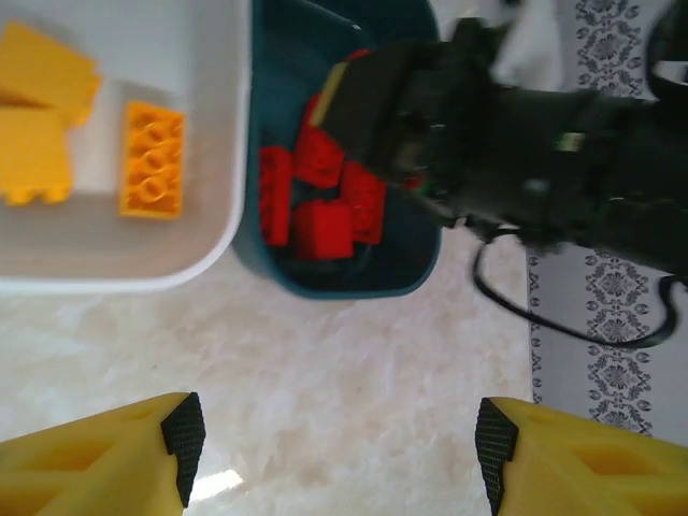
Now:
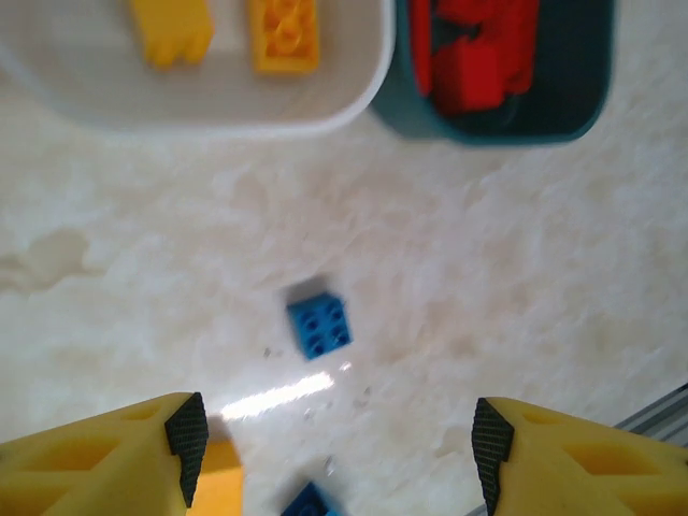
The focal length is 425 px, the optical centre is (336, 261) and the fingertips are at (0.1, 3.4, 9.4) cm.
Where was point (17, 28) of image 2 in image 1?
out of view
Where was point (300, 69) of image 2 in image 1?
[162, 217]
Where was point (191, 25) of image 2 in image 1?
[47, 182]
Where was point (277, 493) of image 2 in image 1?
out of view
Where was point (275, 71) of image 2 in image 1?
[138, 217]
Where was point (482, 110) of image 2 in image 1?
[334, 259]
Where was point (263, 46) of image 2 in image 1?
[126, 198]
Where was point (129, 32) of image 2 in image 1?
out of view
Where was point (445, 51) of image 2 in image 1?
[304, 206]
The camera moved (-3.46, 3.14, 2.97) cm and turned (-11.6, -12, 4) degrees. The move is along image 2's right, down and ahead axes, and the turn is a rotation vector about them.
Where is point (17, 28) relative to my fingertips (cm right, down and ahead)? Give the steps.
Same point in image 1: out of view, so can't triangulate
Depth ~ 18.4 cm
Right of the camera ~ -14.0 cm
Down from the camera ~ -10.2 cm
Offset = (right, down, depth) - fingertips = (-14.0, -10.2, 18.4) - (0.1, 3.4, 9.4) = (-14.1, -13.6, 9.0) cm
Would the fingertips close on that exact spot? no
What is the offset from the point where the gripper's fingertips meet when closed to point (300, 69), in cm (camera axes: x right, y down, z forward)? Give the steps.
Same point in image 1: (162, 217)
Lens distortion: small
With the camera's turn undone = (162, 217) rotated by (11.6, 12, -4) degrees = (249, 141)
Parallax in y = 141 - 69 = 72 px
Pixels from centre = 141 - 261 = -120 px
Depth = (focal length * move down - pixels from centre * move ahead) / parallax = (425 * 3.14 - (-120) * 2.97) / 72 = (1334.5 - (-356.4)) / 72 = 1690.9 / 72 = 23.5 cm
Right of the camera = (x - centre x) * depth / focal length = (300 - 336) * 23.5 / 425 = -2.0 cm
Down from the camera = (y - centre y) * depth / focal length = (69 - 261) * 23.5 / 425 = -10.6 cm
Offset = (right, down, depth) - fingertips = (-2.0, -10.6, 23.5) - (0.1, 3.4, 9.4) = (-2.1, -14.0, 14.1) cm
Would the fingertips close on that exact spot? no
